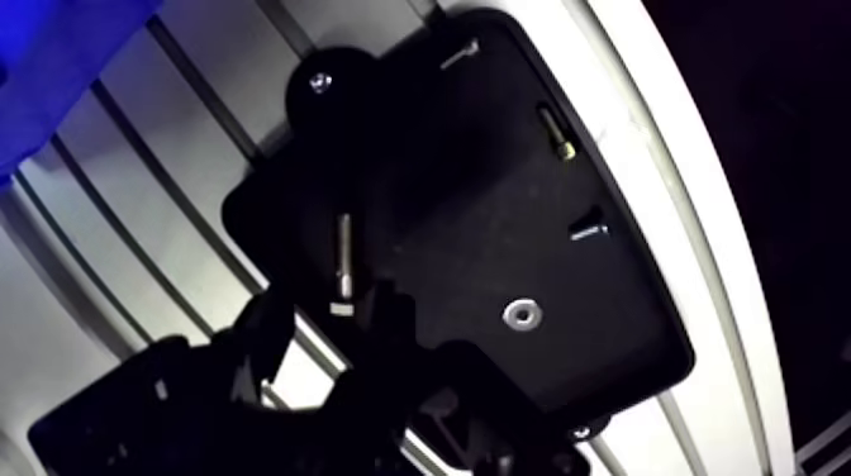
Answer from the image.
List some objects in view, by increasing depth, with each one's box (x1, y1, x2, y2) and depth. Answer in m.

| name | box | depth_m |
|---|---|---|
| blue cloth | [0, 0, 161, 187] | 0.133 |
| long metal bolt | [538, 108, 576, 162] | 0.178 |
| small silver screw | [309, 72, 333, 95] | 0.180 |
| black plastic tray | [224, 10, 694, 428] | 0.199 |
| metal washer | [503, 298, 543, 332] | 0.224 |

